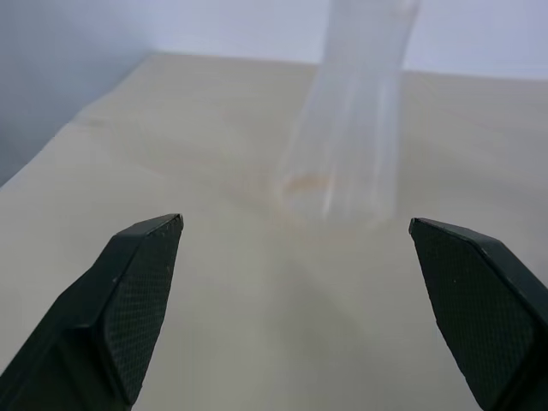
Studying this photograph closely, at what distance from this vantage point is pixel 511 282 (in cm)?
6.2

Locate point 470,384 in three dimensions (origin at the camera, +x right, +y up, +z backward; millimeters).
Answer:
(42, -38, -72)

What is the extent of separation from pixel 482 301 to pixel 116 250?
76mm

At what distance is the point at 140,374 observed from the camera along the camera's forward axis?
0.230ft

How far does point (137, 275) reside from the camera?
0.223ft

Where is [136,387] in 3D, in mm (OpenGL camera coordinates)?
(-28, -37, -68)

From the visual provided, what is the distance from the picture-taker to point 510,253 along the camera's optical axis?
7.0 cm

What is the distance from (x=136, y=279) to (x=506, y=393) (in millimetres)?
73

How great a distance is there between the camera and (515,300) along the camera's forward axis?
60mm

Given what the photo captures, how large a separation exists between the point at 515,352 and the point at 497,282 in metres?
0.013

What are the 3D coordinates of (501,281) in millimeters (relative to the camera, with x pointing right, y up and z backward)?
(43, -14, -64)

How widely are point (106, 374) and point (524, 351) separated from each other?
0.074 m

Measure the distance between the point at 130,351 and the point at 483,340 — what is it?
0.071 meters

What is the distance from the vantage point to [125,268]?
6.4 cm

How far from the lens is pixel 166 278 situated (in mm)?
86

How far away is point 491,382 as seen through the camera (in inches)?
2.56

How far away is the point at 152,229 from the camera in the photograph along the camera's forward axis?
0.079 m

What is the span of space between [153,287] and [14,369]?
0.029 m
